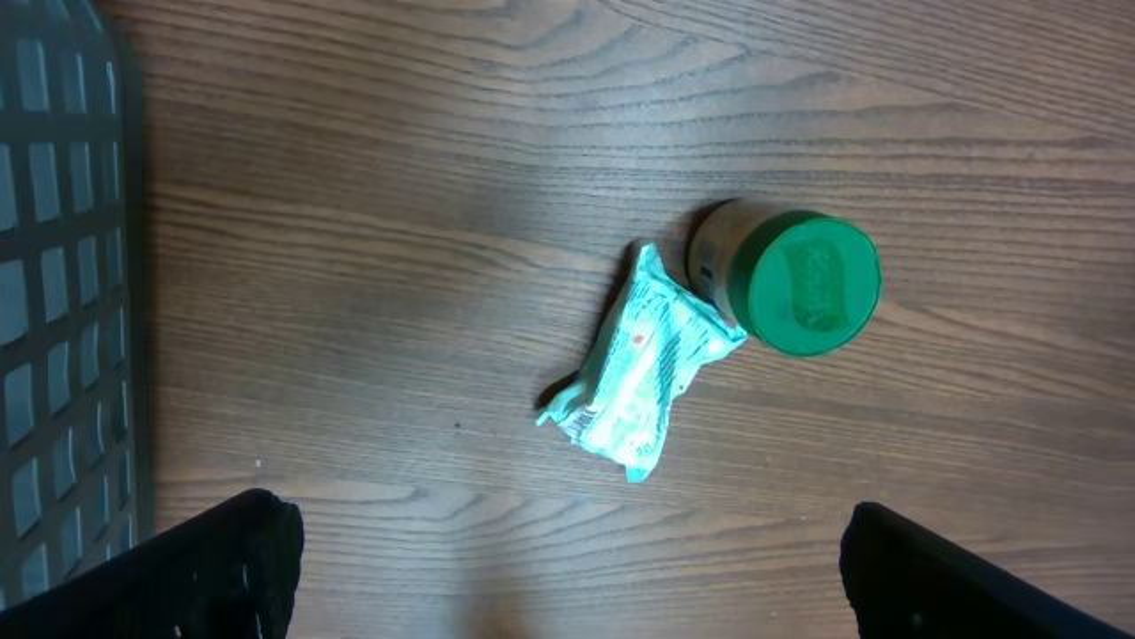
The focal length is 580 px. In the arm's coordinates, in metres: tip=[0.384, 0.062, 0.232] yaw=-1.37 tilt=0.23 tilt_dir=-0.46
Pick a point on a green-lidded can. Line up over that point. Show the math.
Green-lidded can: at (786, 272)
Spot straight below the gripper: (506, 266)
Offset right in the image ≈ 0.121 m
Offset up in the image ≈ 0.011 m
Image right, in the arm's axes = (cos(yaw), sin(yaw)) = (cos(-1.37), sin(-1.37)) = (0.199, -0.980)
Image up, in the arm's axes = (-sin(yaw), cos(yaw)) = (0.980, 0.199)
Move = offset right × image right + offset up × image up = 0.121 × (0.199, -0.980) + 0.011 × (0.980, 0.199) = (0.035, -0.116) m
New position = tip + move = (0.384, 0.062) + (0.035, -0.116) = (0.419, -0.054) m
Length of the move = √(0.035² + (-0.116)²) = 0.121 m
Lined up to begin with (within 0.02 m)? 0.121 ≥ 0.02, so no
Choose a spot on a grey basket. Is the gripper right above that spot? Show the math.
Grey basket: at (77, 513)
Spot straight below the gripper: (506, 266)
Offset right in the image ≈ -0.181 m
Offset up in the image ≈ -0.083 m
Image right, in the arm's axes = (cos(yaw), sin(yaw)) = (cos(-1.37), sin(-1.37)) = (0.199, -0.980)
Image up, in the arm's axes = (-sin(yaw), cos(yaw)) = (0.980, 0.199)
Move = offset right × image right + offset up × image up = -0.181 × (0.199, -0.980) + (-0.083) × (0.980, 0.199) = (-0.117, 0.161) m
New position = tip + move = (0.384, 0.062) + (-0.117, 0.161) = (0.267, 0.223) m
Length of the move = √((-0.117)² + 0.161²) = 0.199 m
Lined up (within 0.02 m)? 0.199 ≥ 0.02, so no
